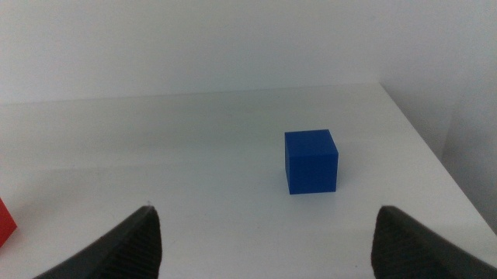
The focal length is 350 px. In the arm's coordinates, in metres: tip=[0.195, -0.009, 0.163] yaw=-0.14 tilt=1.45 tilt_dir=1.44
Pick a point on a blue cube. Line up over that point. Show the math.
Blue cube: at (311, 152)
Spot straight below the gripper: below the picture
Offset right in the picture ≈ 0.052 m
Offset up in the picture ≈ 0.223 m
Picture right, in the arm's axes = (cos(yaw), sin(yaw)) = (cos(-0.14), sin(-0.14)) = (0.990, -0.140)
Picture up, in the arm's axes = (-sin(yaw), cos(yaw)) = (0.140, 0.990)
Move = offset right × picture right + offset up × picture up = 0.052 × (0.990, -0.140) + 0.223 × (0.140, 0.990) = (0.083, 0.213) m
Goal = tip + move = (0.195, -0.009) + (0.083, 0.213) = (0.278, 0.204) m
Length of the move = √(0.083² + 0.213²) = 0.229 m
Already lined up (within 0.02 m)? 0.229 ≥ 0.02, so no
